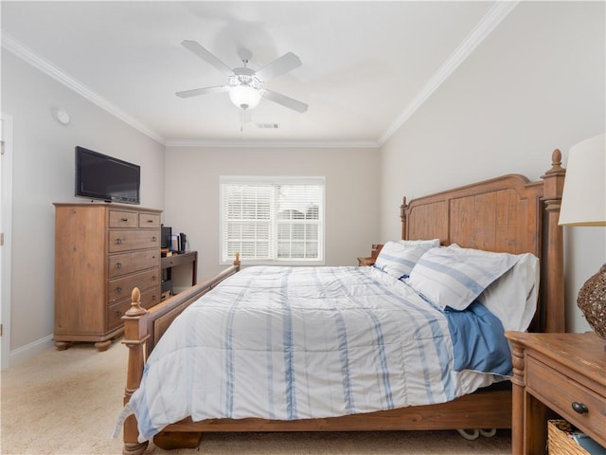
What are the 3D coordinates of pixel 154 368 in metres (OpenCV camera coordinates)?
(-0.69, 0.65, 1.34)

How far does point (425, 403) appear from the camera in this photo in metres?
1.36

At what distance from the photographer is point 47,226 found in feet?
8.73

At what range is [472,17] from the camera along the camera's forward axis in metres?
1.94

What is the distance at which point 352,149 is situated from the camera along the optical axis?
4.72 meters

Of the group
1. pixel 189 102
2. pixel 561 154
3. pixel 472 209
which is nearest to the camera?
pixel 561 154

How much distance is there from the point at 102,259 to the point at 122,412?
178 centimetres

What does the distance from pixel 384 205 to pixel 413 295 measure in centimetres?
276

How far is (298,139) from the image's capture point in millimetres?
4559

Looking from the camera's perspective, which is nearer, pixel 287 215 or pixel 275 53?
pixel 275 53

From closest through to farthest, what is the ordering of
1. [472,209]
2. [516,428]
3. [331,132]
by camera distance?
1. [516,428]
2. [472,209]
3. [331,132]

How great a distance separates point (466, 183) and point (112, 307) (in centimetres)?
334

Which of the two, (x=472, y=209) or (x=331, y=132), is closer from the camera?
(x=472, y=209)

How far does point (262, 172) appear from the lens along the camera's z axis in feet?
15.5

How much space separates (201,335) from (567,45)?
7.49ft

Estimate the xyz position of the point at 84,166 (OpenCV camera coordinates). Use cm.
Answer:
(-213, -60, 283)

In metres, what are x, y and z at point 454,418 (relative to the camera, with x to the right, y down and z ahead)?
(0.75, 0.94, 1.43)

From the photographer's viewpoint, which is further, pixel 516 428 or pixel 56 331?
pixel 56 331

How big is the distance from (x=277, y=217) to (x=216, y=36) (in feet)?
9.77

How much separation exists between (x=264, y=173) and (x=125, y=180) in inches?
78.4

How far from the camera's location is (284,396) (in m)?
1.34

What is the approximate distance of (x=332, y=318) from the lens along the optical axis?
144 centimetres

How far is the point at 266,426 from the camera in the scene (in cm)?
140
